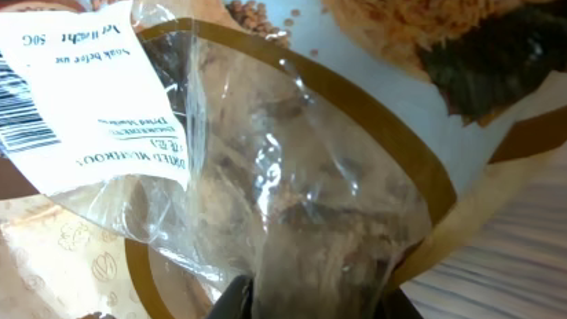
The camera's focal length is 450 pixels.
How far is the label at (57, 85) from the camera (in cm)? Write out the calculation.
Physical size ≈ 9.5 cm
Edges: (51, 12), (67, 190)
Size in the image = √((67 - 51)² + (190 - 12)²) = 179 px
Depth = focal length · physical size / size in the image = 450 · 9.5 / 179 = 23.9 cm
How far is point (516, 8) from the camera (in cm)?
17.5
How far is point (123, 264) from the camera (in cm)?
24.5
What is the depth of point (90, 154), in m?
0.229
